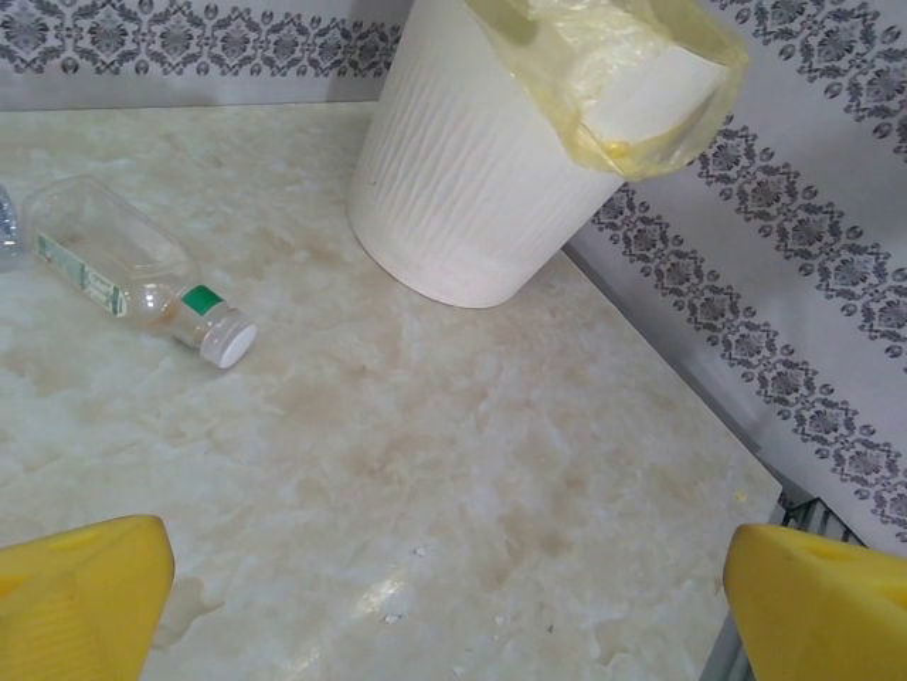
**Question:** left or right of the jaws: the white-labelled bottle at (x=82, y=230)
**Answer:** Left.

**Question:** How far ahead, along the approach direction, is the white-labelled bottle at (x=82, y=230) from the gripper fingers?
**Answer:** About 33 centimetres.

